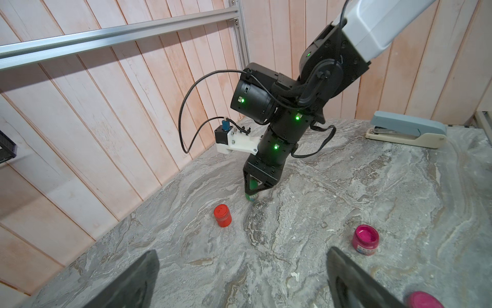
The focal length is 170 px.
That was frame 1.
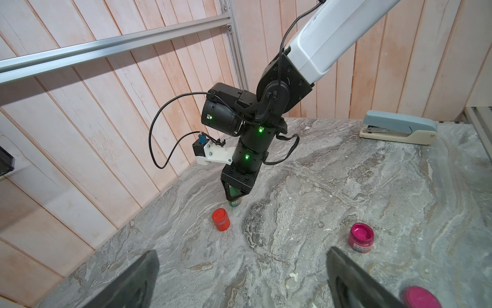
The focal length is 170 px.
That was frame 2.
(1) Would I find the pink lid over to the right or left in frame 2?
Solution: right
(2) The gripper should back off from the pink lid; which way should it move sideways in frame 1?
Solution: left
